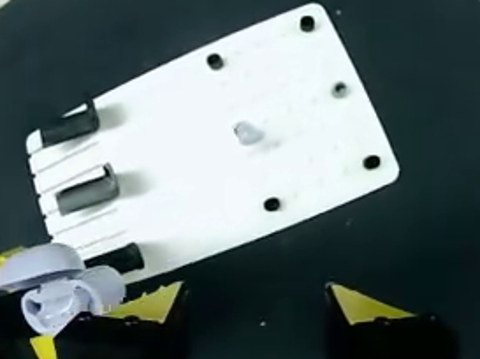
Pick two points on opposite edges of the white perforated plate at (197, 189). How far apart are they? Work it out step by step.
Physical size ≈ 15.8 cm
Edges: (168, 64), (241, 243)
Size in pixels = √((241 − 168)² + (243 − 64)²) = 193 px
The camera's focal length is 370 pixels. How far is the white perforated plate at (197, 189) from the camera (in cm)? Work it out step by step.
Depth = focal length × physical size ÷ size in pixels = 370 × 15.8 ÷ 193 = 30.3 cm
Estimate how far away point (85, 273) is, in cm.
14.4
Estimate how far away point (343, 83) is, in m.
0.27
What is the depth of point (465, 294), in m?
0.26
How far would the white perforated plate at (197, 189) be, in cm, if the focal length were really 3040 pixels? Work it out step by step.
Depth = focal length × physical size ÷ size in pixels = 3040 × 15.8 ÷ 193 = 248.9 cm
